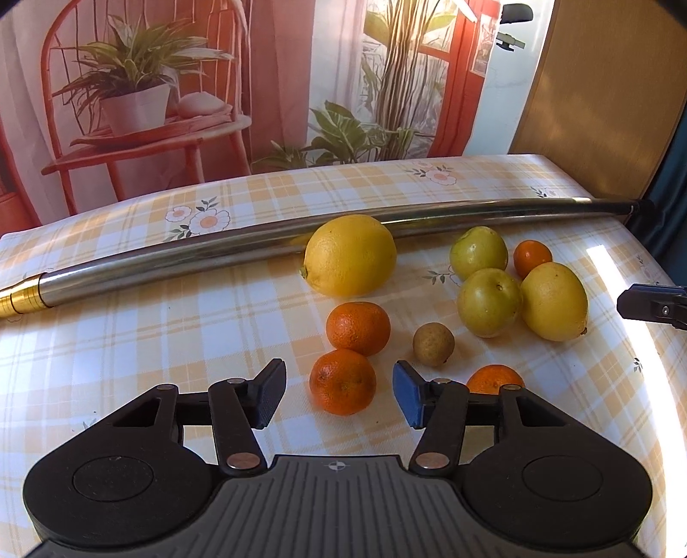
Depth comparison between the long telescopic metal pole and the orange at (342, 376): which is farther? The long telescopic metal pole
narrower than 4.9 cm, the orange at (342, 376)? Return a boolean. True
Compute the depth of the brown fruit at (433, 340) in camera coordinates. 18.6 cm
